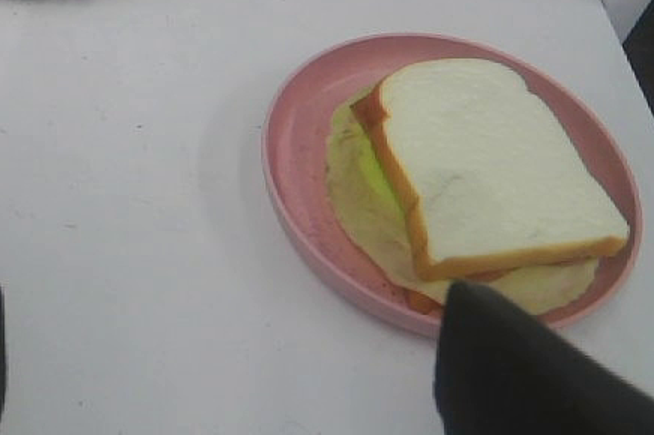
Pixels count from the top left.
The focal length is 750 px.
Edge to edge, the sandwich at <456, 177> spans 13.0 cm.
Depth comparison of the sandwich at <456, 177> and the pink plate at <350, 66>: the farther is the pink plate.
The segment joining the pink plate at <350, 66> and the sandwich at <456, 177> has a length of 12.0 cm.
